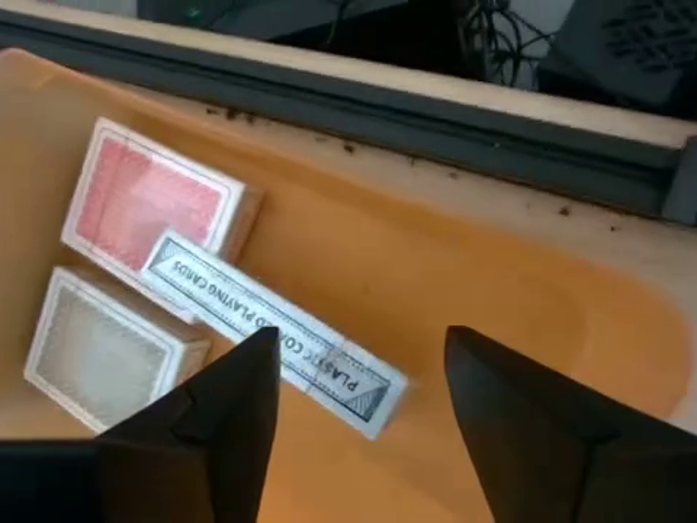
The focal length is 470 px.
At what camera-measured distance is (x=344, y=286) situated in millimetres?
197

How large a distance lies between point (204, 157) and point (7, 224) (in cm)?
9.5

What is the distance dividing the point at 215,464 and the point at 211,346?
167mm

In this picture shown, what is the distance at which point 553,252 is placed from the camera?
0.171 m

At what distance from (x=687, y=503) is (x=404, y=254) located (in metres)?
0.145

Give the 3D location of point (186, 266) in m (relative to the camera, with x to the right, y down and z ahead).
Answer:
(-0.071, 0.002, 0.200)

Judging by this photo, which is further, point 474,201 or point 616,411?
point 474,201

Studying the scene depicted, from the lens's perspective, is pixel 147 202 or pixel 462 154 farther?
pixel 147 202

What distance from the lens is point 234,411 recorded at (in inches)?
2.63

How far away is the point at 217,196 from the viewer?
0.195m

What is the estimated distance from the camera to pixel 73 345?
0.741 feet

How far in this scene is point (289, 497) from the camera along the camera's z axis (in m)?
0.203

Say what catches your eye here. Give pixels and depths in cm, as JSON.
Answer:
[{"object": "boxed playing-card pack", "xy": [318, 361], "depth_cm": 17.3}, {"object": "smooth orange tray", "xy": [533, 314], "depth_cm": 17.3}]

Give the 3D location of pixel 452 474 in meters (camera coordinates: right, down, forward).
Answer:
(0.039, 0.081, 0.181)

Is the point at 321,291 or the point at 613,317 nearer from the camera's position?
the point at 613,317

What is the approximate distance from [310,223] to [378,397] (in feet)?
0.261

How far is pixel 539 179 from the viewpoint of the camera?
0.167m

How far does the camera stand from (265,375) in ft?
0.274
